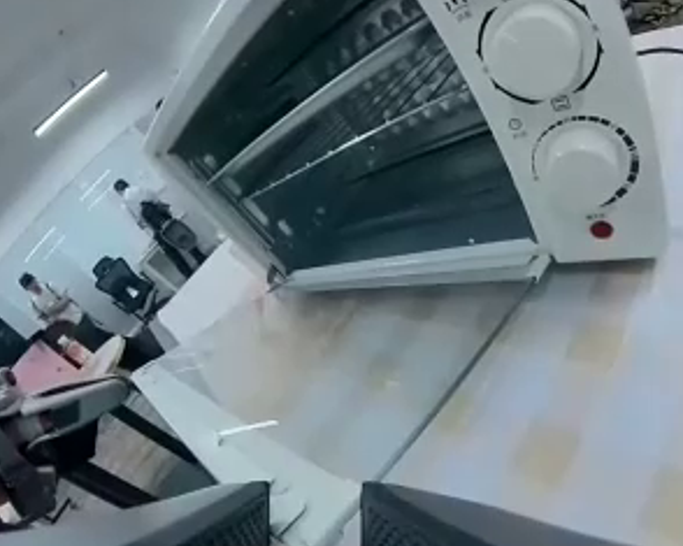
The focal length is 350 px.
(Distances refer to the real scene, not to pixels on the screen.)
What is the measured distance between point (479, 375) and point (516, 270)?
7.9cm

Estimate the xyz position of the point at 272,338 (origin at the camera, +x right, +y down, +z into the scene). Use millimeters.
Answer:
(-88, 83, 438)

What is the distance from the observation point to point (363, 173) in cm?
54.8

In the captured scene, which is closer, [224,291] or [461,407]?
[461,407]

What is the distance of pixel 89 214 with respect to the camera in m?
4.63

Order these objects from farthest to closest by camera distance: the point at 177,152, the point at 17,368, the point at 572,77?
the point at 17,368, the point at 177,152, the point at 572,77

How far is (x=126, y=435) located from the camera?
8.072 feet

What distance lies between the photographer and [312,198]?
503mm

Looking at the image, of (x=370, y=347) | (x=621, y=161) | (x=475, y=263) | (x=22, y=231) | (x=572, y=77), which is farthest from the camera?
(x=22, y=231)

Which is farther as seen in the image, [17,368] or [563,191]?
[17,368]

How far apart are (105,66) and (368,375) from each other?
6219 mm

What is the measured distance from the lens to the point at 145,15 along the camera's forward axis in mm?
4045

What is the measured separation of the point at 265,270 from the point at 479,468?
0.35m

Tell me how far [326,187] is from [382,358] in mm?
312

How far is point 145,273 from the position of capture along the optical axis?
14.988 feet

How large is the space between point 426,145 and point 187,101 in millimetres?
323

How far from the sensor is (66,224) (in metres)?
4.46

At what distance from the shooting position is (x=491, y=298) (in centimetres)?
25.9

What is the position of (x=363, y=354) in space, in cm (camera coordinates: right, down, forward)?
(2.0, 7.2, 30.5)

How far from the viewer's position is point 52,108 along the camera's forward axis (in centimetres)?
404.7

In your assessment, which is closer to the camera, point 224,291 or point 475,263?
point 475,263

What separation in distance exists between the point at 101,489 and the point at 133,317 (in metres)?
4.48

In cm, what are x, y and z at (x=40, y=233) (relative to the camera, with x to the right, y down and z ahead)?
(-449.1, -70.9, 426.4)
